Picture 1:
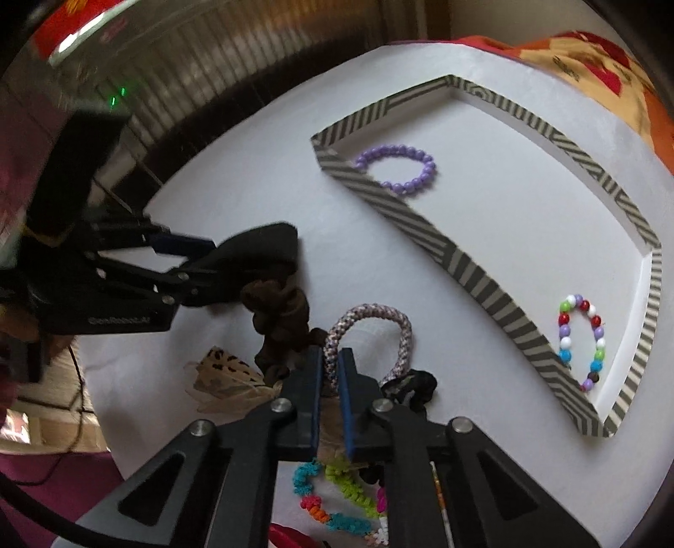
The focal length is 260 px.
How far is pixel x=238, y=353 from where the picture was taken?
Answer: 17.6 centimeters.
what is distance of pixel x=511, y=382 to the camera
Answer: 12.6 centimeters.
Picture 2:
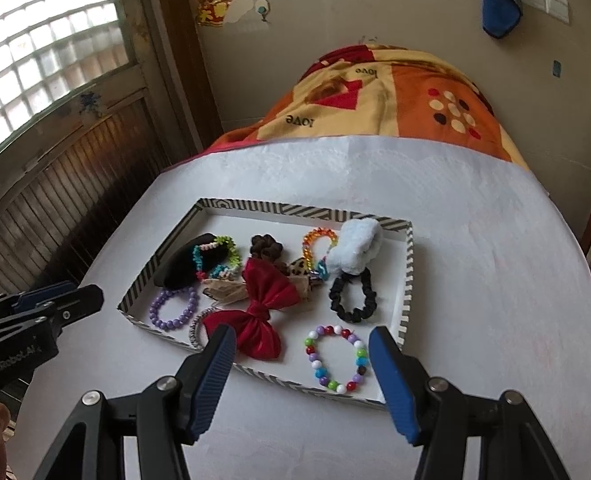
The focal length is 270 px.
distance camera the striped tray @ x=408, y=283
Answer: 27.3 centimeters.
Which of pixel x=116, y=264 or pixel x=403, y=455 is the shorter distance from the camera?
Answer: Pixel x=403, y=455.
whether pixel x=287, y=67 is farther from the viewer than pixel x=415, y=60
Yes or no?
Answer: Yes.
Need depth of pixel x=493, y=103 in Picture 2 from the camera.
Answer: 50.7 centimeters.
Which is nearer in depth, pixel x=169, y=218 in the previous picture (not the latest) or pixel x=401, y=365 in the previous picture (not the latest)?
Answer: Pixel x=401, y=365 in the previous picture (not the latest).
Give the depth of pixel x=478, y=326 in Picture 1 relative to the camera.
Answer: 14.5 centimeters.
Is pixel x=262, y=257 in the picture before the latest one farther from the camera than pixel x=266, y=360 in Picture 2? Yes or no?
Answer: No.
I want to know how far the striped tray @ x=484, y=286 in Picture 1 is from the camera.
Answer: 13.0 centimeters.
